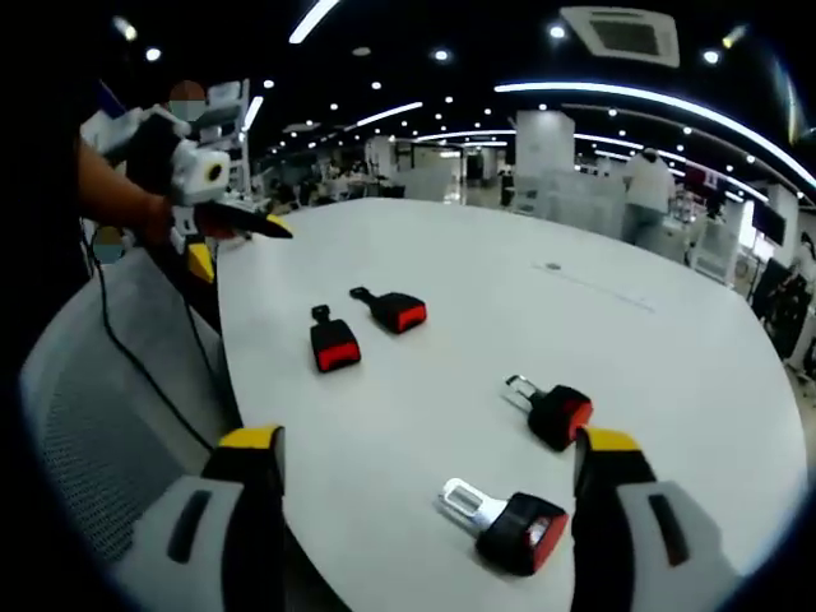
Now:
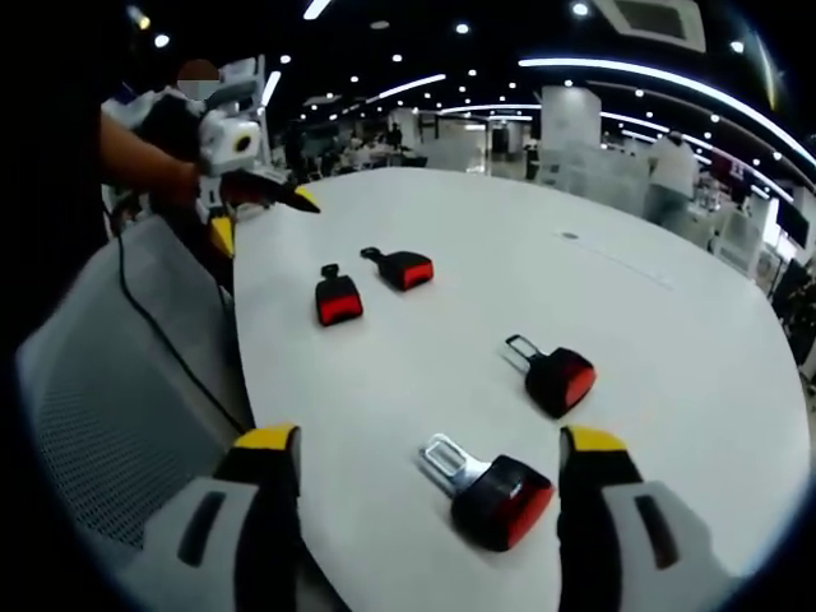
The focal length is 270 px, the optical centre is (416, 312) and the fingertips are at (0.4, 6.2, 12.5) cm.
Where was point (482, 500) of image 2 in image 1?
[504, 534]
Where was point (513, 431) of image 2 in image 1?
[522, 468]
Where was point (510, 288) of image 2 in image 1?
[502, 327]
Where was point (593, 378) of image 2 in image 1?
[590, 410]
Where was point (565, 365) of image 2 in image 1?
[565, 401]
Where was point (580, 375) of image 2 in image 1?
[579, 409]
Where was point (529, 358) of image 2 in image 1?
[530, 398]
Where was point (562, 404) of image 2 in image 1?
[565, 439]
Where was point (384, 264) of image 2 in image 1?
[376, 306]
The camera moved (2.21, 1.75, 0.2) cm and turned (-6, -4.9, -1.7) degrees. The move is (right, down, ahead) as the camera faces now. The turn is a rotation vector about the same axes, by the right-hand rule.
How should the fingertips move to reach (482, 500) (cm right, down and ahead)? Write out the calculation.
Match in image 1: (504, 534)
Lens distortion: too large to triangulate
Estimated depth ≈ 11.6 cm
Right of the camera ≈ 3.5 cm
Down from the camera ≈ 10.1 cm
Offset = (right, down, depth) - fingertips = (3.5, 10.1, 11.6) - (0.4, 6.2, 12.5) = (3.1, 3.9, -0.9) cm
Would closing now pinch that exact spot? no
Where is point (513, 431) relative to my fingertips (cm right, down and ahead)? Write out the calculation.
Match in image 1: (522, 468)
Lens distortion: too large to triangulate
Estimated depth ≈ 17.6 cm
Right of the camera ≈ 7.1 cm
Down from the camera ≈ 8.7 cm
Offset = (right, down, depth) - fingertips = (7.1, 8.7, 17.6) - (0.4, 6.2, 12.5) = (6.7, 2.5, 5.1) cm
Would closing now pinch that exact spot? no
